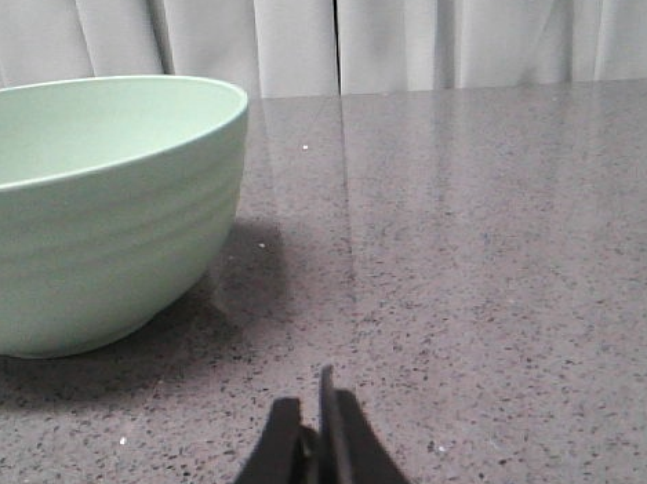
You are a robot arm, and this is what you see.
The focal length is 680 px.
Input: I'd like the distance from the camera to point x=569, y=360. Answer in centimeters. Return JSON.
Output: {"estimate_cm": 27.3}
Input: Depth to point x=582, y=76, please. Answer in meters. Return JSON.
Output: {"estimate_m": 0.722}
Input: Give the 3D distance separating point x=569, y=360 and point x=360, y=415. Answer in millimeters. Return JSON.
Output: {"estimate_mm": 194}
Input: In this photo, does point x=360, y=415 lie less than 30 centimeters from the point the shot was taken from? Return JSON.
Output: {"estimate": true}
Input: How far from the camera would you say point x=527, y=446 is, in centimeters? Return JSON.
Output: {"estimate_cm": 23.0}
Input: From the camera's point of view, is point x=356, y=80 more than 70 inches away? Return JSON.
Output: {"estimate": false}
